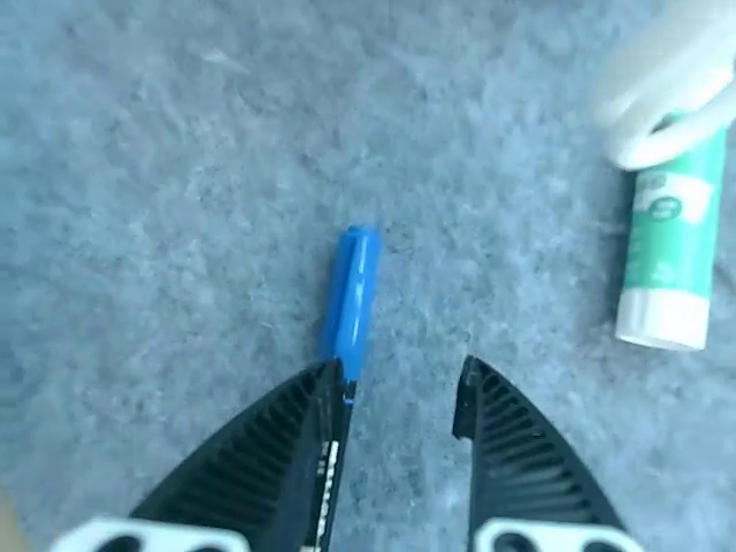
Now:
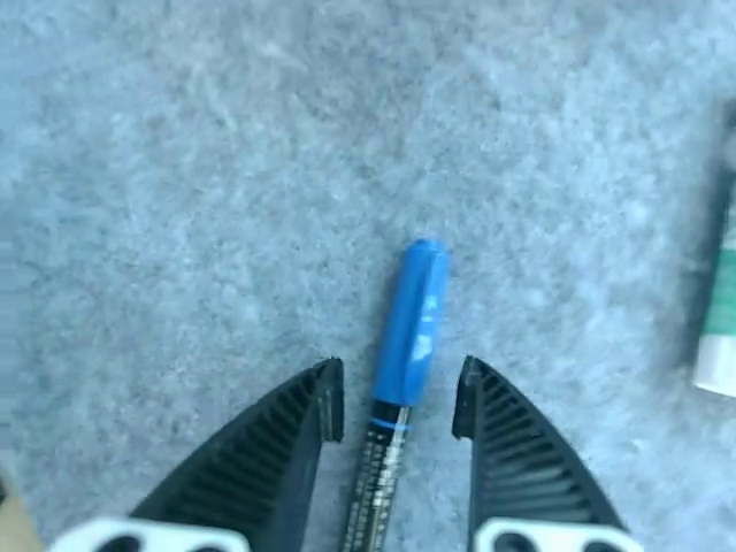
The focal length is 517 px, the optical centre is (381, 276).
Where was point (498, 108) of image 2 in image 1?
[425, 100]
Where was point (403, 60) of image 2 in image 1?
[338, 61]
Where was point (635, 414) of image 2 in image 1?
[567, 369]
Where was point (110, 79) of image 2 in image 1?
[70, 92]
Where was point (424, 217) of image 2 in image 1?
[362, 201]
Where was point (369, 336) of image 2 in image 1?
[316, 312]
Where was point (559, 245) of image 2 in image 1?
[488, 218]
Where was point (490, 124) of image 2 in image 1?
[418, 114]
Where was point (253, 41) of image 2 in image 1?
[200, 50]
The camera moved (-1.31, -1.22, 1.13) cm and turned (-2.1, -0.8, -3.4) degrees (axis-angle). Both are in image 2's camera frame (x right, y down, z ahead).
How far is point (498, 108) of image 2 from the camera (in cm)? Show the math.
Match in image 1: (425, 100)
Lens distortion: small
Without the rotation = (425, 100) rotated by (2.1, 0.8, 3.4) degrees = (444, 82)
Parallax in x = 444 − 498 = -54 px
Pixels from centre = 444 − 381 = 63 px
Depth = (focal length × move right − pixels from centre × move ahead) / parallax = (517 × (-1.31) − 63 × 1.13) / (-54) = (-677.27 − 71.19) / (-54) = -748.46 / (-54) = 13.9 cm
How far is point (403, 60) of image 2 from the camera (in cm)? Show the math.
Match in image 1: (338, 61)
Lens distortion: small
Without the rotation = (338, 61) rotated by (2.1, 0.8, 3.4) degrees = (358, 37)
Parallax in x = 358 − 403 = -45 px
Pixels from centre = 358 − 381 = -23 px
Depth = (focal length × move right − pixels from centre × move ahead) / parallax = (517 × (-1.31) − (-23) × 1.13) / (-45) = (-677.27 − (-25.99)) / (-45) = -651.28 / (-45) = 14.5 cm
